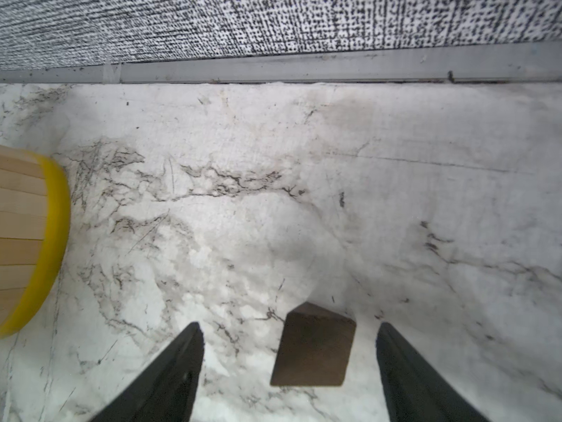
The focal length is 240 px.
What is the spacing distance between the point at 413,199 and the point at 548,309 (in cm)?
6.3

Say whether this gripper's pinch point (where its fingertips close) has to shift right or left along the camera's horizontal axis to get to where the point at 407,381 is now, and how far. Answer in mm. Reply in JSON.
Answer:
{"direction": "right", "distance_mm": 36}

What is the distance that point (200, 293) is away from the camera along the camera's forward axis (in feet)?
0.505

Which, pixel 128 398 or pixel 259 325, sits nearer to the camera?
pixel 128 398

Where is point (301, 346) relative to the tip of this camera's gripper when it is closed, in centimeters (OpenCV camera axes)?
(0.6, 0.7, 0.7)

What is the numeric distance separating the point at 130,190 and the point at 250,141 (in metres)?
0.110

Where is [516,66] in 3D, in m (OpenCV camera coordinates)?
(0.129, -0.073, 0.120)

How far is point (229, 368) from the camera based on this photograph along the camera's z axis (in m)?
0.138

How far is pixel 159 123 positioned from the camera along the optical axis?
0.641 feet

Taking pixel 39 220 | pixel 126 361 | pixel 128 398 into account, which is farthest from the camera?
pixel 39 220

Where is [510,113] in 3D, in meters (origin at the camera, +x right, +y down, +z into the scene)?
(0.108, -0.043, 0.105)

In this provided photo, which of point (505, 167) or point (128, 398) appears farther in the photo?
point (505, 167)

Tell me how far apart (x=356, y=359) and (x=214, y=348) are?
0.269ft

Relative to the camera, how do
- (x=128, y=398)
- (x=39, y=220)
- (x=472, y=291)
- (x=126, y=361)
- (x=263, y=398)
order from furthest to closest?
(x=39, y=220) → (x=126, y=361) → (x=263, y=398) → (x=472, y=291) → (x=128, y=398)

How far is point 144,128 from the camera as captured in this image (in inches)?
7.95

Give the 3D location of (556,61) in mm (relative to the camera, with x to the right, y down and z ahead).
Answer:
(144, -72, 114)

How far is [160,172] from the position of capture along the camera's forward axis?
7.31 inches

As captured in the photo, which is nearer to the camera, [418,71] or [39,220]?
[418,71]

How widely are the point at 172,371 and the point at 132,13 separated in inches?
10.01

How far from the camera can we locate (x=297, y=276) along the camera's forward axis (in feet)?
0.432

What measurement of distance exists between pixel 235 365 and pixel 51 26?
354 mm

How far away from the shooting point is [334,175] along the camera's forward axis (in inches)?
5.22

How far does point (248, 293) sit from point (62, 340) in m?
0.168

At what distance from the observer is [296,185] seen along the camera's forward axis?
0.141 metres

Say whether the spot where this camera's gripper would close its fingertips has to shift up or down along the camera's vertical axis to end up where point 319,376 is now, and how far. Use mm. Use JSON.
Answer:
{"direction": "down", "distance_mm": 23}

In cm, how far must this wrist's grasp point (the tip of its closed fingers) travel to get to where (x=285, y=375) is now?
1.8

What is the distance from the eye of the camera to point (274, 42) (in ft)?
0.584
